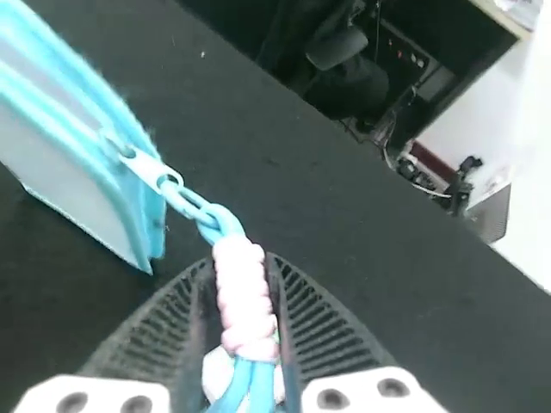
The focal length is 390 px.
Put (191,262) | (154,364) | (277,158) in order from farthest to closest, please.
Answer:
(277,158) → (191,262) → (154,364)

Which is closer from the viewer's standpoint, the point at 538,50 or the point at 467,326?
the point at 467,326

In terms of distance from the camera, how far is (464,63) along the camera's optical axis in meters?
1.327

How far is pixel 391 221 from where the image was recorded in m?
0.435

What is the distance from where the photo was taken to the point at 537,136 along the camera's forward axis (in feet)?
3.946

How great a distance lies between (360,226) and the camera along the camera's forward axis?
41.4cm

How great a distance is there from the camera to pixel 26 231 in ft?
0.954

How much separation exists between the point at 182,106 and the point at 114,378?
362 mm

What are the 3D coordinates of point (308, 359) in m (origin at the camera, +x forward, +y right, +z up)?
(0.090, 0.009, -0.036)

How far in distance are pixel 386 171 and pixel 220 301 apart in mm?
396

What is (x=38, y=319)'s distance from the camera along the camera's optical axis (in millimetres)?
265

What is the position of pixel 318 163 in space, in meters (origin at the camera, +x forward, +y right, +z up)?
(0.440, 0.054, 0.045)

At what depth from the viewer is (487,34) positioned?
1.211 metres

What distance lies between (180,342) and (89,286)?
0.227m

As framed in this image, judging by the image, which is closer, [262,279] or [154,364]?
[154,364]

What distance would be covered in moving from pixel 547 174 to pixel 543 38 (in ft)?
1.570

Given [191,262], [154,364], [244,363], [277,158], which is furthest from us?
[277,158]

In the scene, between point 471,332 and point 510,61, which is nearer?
point 471,332

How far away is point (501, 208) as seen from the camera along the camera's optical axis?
1.188 m

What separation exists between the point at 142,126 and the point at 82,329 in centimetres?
19.5

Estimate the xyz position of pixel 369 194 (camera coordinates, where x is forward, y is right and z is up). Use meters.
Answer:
(0.445, 0.114, 0.010)

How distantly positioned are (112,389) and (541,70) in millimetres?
1529

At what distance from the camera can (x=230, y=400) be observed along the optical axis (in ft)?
0.339
